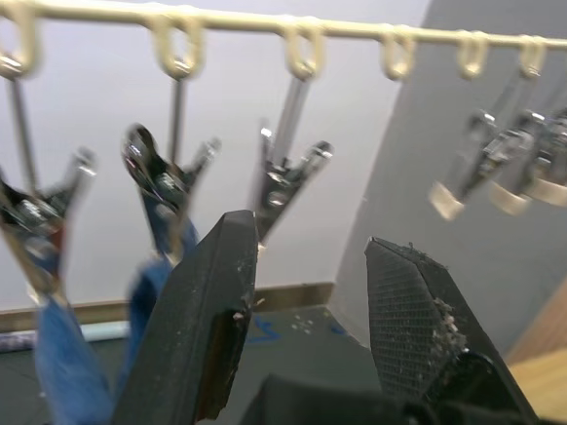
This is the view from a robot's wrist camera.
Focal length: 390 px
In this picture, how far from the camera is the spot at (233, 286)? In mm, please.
It's about 70 millimeters away.
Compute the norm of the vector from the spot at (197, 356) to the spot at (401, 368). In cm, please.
It comes to 4.1 centimeters.
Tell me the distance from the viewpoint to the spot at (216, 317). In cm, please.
The camera is 6.4 centimeters from the spot at (216, 317).
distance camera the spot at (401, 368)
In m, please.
Roughly 0.075 meters from the viewpoint.
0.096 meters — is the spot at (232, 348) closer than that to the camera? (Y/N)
Y
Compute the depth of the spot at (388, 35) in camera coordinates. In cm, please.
Depth: 18.6 centimeters.
